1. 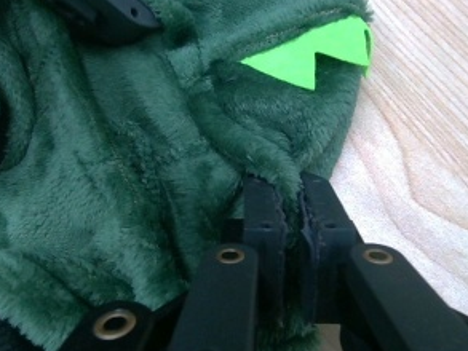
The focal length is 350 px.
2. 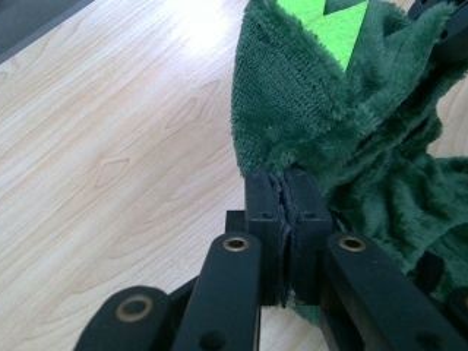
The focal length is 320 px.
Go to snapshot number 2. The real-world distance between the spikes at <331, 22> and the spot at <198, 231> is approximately 6.1 inches.
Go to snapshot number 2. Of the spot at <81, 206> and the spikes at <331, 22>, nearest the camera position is the spikes at <331, 22>.
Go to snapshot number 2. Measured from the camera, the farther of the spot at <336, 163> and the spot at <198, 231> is the spot at <198, 231>.
